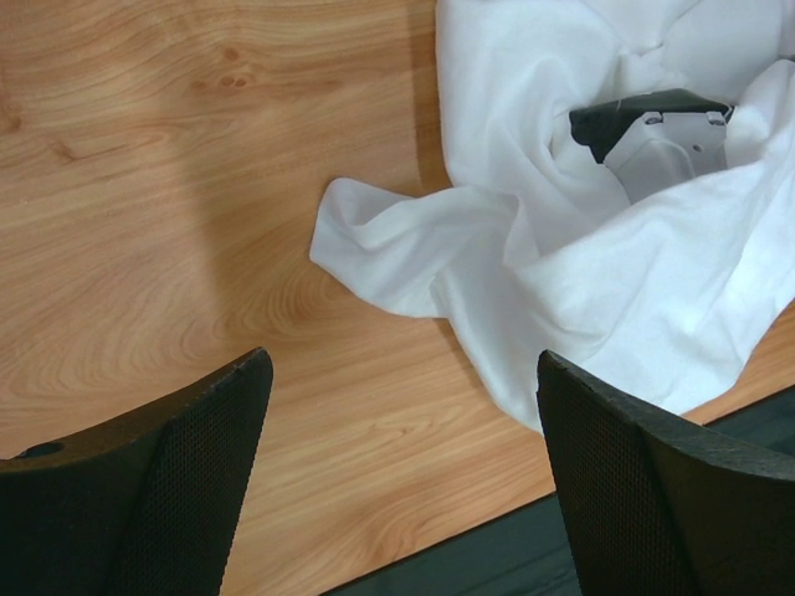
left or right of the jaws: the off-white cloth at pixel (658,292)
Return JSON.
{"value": "right"}
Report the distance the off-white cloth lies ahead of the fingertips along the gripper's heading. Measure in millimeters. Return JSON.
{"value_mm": 65}
